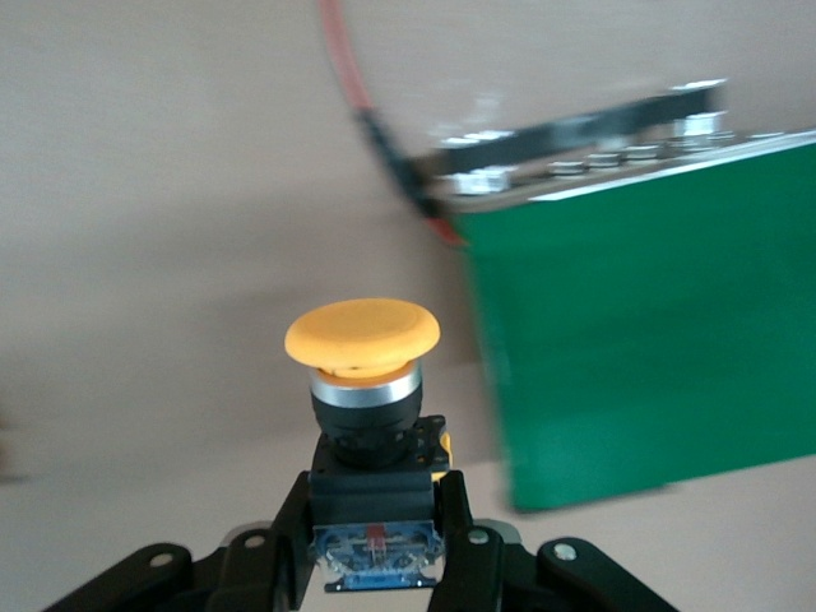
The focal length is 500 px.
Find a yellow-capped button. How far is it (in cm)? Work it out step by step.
Location: (355, 338)
Edge pixels: (286, 338), (439, 338)
Span in the image = 439 - 286 = 153 px
True span: about 3.9 cm
Depth = focal length * true span / span in the image = 500 * 3.9 / 153 = 12.7 cm
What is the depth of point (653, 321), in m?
0.20
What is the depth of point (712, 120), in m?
0.21
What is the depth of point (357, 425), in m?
0.12
